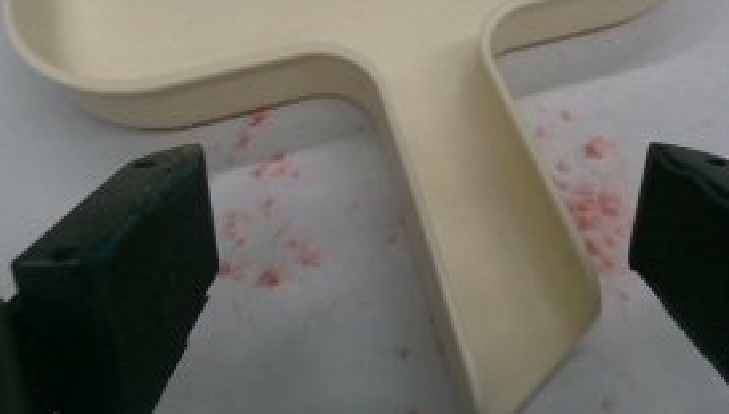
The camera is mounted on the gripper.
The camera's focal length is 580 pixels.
* **nearer the camera, pixel (105, 407) or pixel (594, 228):** Pixel (105, 407)
* **pixel (607, 412) observed depth:** 107 mm
* **measured depth of pixel (356, 276):** 122 mm
* **pixel (105, 70) depth (from camera):** 149 mm
* **measured depth of pixel (644, 70):** 140 mm
